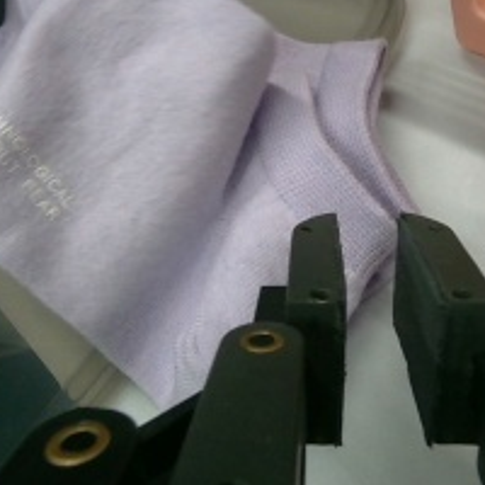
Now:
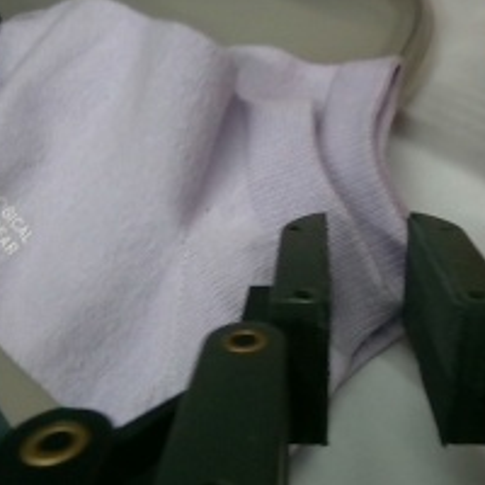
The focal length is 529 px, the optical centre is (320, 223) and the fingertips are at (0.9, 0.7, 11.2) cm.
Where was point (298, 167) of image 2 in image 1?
[301, 135]
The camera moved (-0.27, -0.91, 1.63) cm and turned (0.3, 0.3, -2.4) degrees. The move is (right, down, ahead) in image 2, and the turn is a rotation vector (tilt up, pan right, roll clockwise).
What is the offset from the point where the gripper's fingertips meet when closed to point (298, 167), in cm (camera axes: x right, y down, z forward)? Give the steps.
In image 1: (301, 135)
Lens distortion: small
Corrected for the turn = (301, 135) rotated by (-0.3, -0.3, 2.4) degrees = (302, 137)
Shift in y = 137 − 167 = -30 px
Pixels from centre = 137 − 223 = -86 px
Depth = (focal length × move down − pixels from centre × move ahead) / shift = (529 × (-0.91) − (-86) × 1.63) / (-30) = (-481.39 − (-140.18)) / (-30) = -341.21 / (-30) = 11.4 cm
Right of the camera = (x − centre x) × depth / focal length = (298 − 320) × 11.4 / 529 = -0.5 cm
Down from the camera = (y − centre y) × depth / focal length = (167 − 223) × 11.4 / 529 = -1.2 cm
Offset = (right, down, depth) − fingertips = (-0.5, -1.2, 11.4) − (0.9, 0.7, 11.2) = (-1.4, -1.9, 0.2) cm
Would closing now pinch that exact spot? maybe
